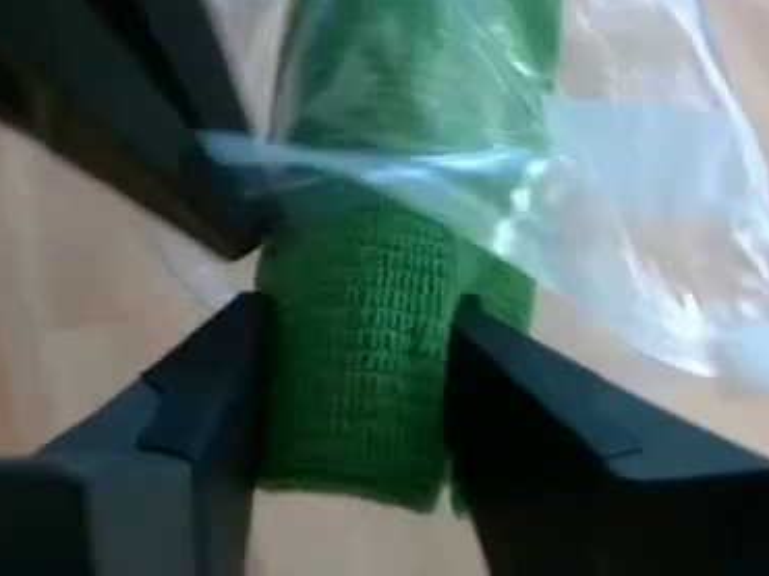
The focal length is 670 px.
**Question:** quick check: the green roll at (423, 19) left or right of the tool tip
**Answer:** I'm going with right.

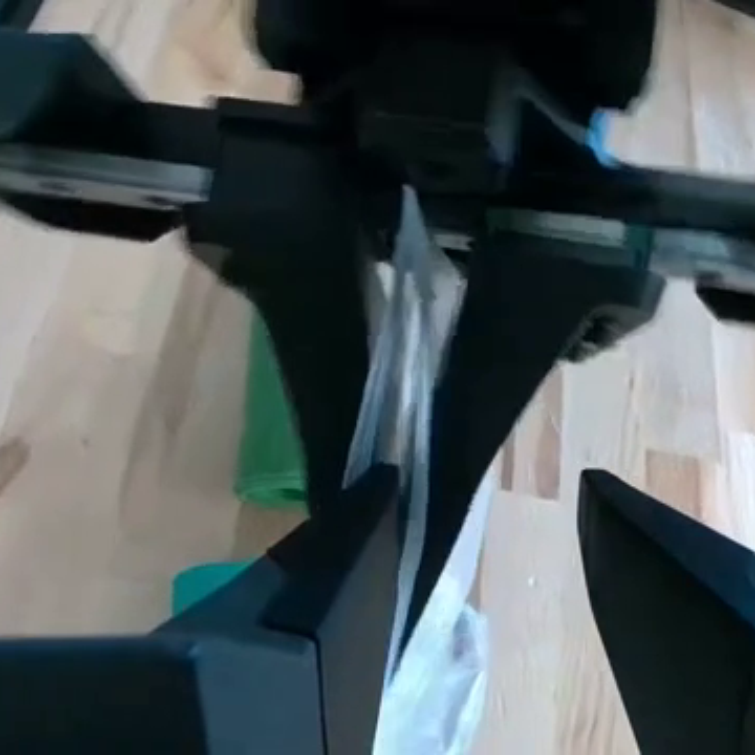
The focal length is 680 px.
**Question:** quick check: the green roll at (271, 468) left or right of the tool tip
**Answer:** I'm going with left.

